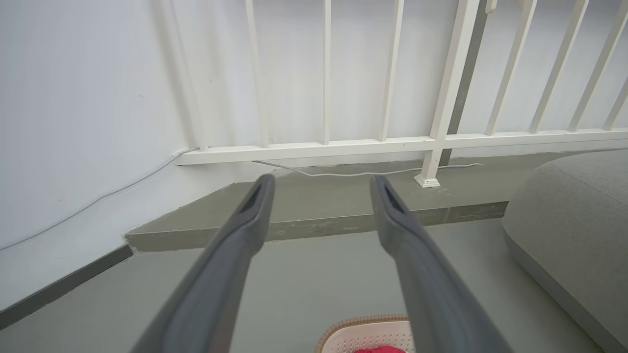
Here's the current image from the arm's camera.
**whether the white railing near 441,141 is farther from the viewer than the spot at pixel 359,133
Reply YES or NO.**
NO.

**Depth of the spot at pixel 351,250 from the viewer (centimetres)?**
Roughly 72.1 centimetres.

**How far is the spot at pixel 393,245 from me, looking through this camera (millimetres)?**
Roughly 84 millimetres.

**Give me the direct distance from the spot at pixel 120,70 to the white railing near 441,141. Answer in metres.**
Roughly 0.948 metres.

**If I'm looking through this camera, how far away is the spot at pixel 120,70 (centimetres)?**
Roughly 55.5 centimetres.

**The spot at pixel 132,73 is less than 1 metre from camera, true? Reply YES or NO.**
YES.

